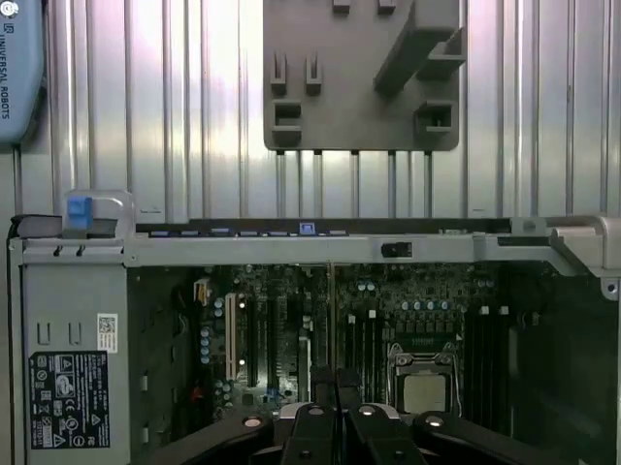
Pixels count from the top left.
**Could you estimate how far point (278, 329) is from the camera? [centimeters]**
39 cm

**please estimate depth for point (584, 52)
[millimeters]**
417 mm

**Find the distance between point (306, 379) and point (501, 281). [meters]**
0.23 m

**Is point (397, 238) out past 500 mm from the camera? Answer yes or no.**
no

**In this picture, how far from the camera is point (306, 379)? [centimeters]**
39 cm

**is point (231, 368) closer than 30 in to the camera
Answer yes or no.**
yes

